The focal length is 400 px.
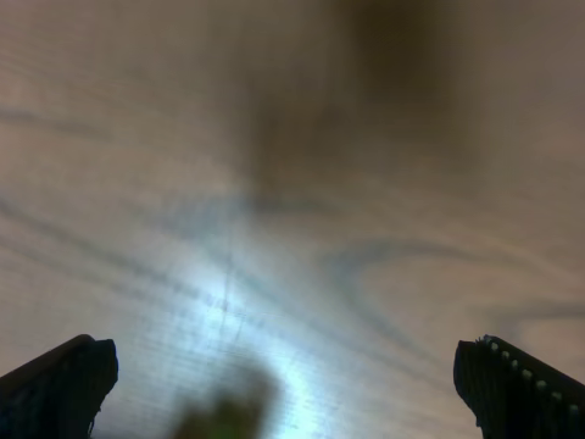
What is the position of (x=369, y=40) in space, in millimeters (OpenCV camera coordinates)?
(46, -106, 234)

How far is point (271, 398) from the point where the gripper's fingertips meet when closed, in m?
0.172

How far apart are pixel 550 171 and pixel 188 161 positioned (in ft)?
0.719

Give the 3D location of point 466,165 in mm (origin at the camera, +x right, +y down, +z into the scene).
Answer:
(105, -33, 240)

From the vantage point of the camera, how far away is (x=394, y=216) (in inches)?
9.49

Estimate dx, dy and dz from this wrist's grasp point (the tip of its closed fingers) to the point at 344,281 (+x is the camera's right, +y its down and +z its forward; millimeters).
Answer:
(34, 4, 148)

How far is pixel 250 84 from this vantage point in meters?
0.234

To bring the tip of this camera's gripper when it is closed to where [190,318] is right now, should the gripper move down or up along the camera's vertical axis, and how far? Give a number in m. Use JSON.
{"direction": "down", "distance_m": 0.027}

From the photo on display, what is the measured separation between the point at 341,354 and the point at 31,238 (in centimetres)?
20.4

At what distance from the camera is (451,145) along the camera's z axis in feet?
0.783

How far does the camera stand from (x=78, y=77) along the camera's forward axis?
0.763 ft

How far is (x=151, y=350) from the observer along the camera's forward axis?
0.802 ft

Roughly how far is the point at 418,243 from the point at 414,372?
0.267ft

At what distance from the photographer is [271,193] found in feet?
0.784

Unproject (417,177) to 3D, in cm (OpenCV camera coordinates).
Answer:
(7.5, -2.5, 24.0)

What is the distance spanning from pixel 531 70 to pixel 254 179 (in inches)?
7.04

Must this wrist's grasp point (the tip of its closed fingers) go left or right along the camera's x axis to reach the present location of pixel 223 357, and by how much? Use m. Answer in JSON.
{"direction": "left", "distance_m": 0.041}

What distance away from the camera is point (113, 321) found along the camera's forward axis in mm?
243

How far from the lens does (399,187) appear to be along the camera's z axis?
24.0cm

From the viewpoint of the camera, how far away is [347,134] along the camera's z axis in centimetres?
23.7

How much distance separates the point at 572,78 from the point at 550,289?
0.422 feet

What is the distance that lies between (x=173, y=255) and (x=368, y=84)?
0.511ft
